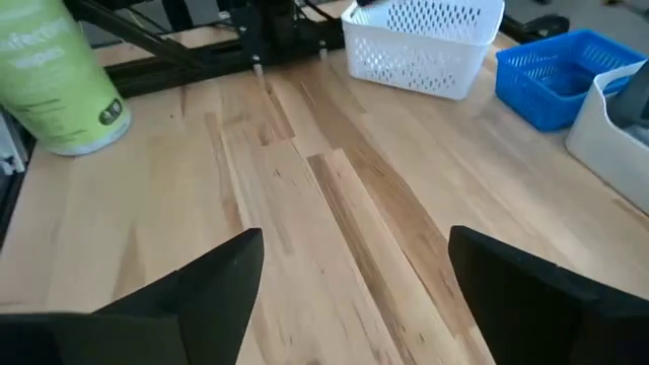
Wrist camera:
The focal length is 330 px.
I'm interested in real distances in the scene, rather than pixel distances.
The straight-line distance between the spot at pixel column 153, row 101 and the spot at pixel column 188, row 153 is 14 centimeters.
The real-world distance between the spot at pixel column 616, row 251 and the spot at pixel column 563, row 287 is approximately 31 centimeters.
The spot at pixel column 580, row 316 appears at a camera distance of 6 centimeters.
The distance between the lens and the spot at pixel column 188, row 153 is 40 centimeters.
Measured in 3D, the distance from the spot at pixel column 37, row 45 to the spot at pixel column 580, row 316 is 45 centimeters.
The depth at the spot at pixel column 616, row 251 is 29 centimeters.
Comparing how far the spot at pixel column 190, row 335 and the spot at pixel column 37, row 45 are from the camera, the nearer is the spot at pixel column 190, row 335.
